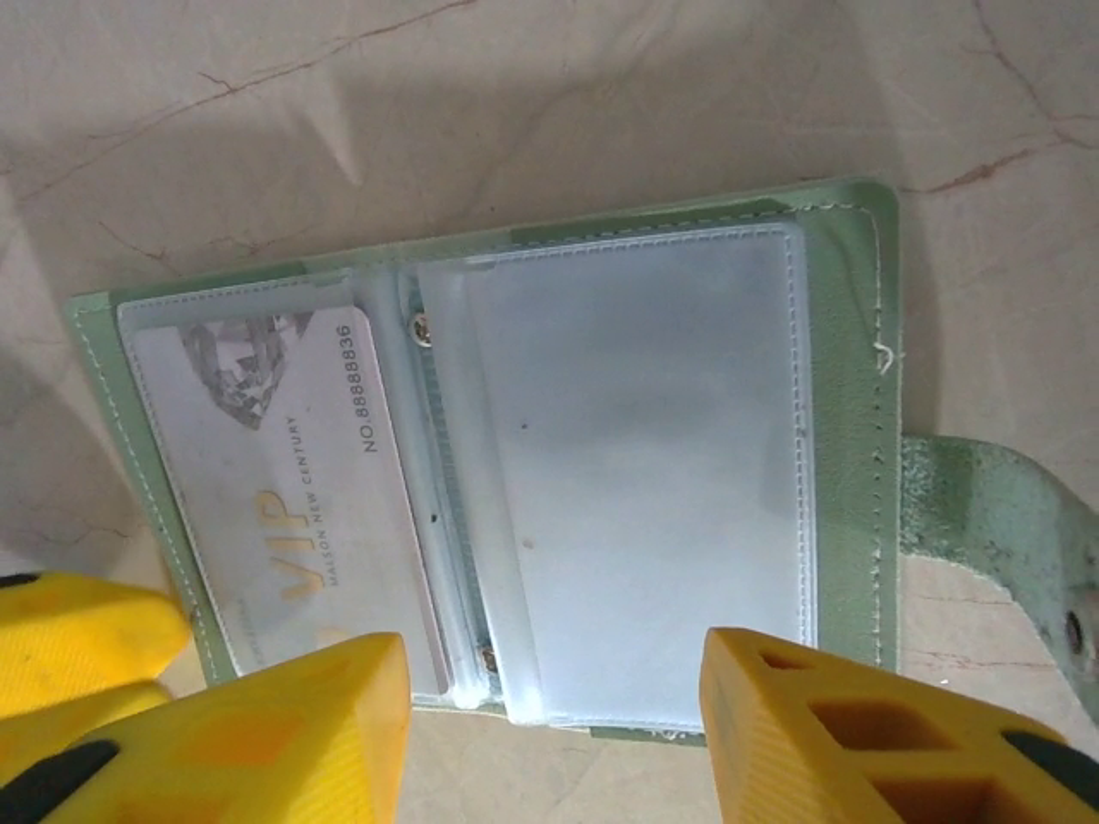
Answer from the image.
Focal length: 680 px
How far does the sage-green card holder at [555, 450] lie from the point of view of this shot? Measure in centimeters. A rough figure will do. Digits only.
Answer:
12
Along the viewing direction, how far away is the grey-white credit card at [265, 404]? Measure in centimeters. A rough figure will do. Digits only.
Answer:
13
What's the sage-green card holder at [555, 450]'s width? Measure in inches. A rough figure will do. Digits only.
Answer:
4
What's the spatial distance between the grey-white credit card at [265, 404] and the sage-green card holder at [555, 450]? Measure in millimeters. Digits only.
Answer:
59
